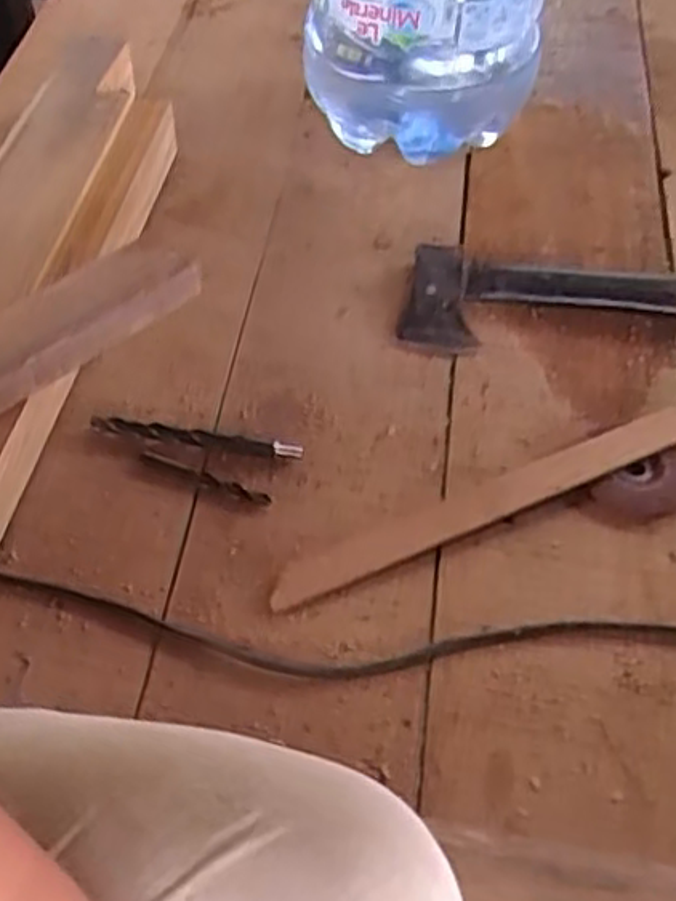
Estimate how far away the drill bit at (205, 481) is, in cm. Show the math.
Edges: (140, 451), (271, 504)
True span ≈ 11.3 cm
Span in pixels = √((271 − 140)² + (504 − 451)²) = 141 px
Focal length ≈ 920 px
Distance = focal length × true span ÷ span in pixels = 920 × 11.3 ÷ 141 = 73.7 cm
